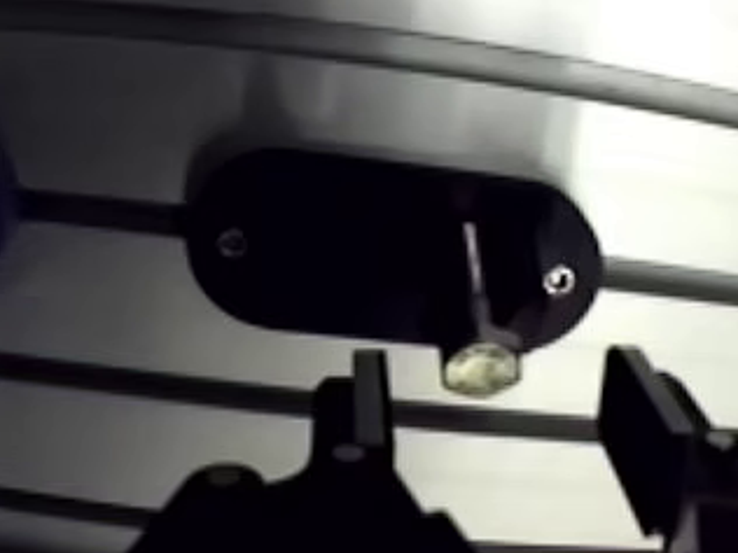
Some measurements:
Going straight from the holder plate near column 337, row 255 to the table near column 643, row 31 covers 9.3 cm.
The camera sees pixel column 694, row 19 at a depth of 20.4 cm.
The photo places the holder plate near column 337, row 255 at a depth of 21.3 cm.
Measured from the camera, the bolt near column 477, row 313 is 18.8 cm away.
The bolt near column 477, row 313 and pixel column 694, row 19 are 9.3 cm apart.
From the look of it, pixel column 547, row 246 is 21.9 cm from the camera.
Comparing how far pixel column 512, row 442 and pixel column 463, row 185 are from the camera, the farther is pixel column 512, row 442.
